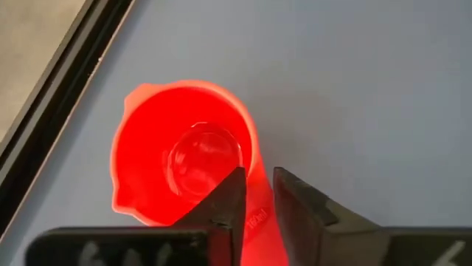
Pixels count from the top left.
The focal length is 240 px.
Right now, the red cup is 5.9 cm from the gripper tips.
